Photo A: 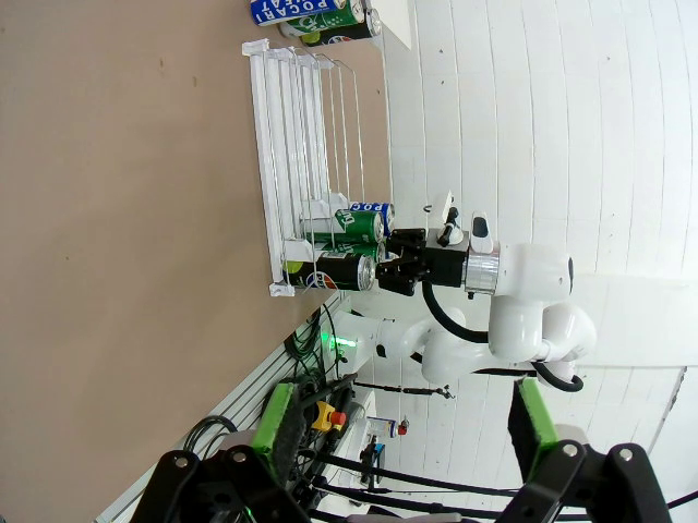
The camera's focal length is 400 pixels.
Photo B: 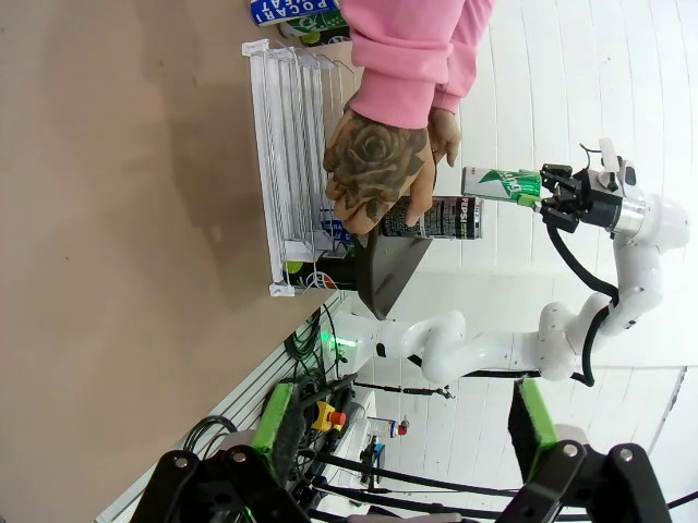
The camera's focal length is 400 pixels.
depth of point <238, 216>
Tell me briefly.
Depth: 514 millimetres.
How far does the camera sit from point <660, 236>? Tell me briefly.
It's 526 millimetres away.
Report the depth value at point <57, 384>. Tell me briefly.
Maybe 269 millimetres.
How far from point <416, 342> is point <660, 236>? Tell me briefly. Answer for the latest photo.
Straight line: 711 millimetres.
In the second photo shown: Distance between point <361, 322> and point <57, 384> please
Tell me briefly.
The distance is about 940 millimetres.
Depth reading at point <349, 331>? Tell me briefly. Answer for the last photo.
Maybe 1149 millimetres.
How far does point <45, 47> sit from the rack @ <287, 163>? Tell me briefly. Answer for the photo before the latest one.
Close to 416 millimetres.
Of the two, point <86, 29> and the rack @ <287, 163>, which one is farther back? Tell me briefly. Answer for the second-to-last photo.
My answer is the rack @ <287, 163>.
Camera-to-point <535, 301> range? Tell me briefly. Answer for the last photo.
Its depth is about 1907 millimetres.
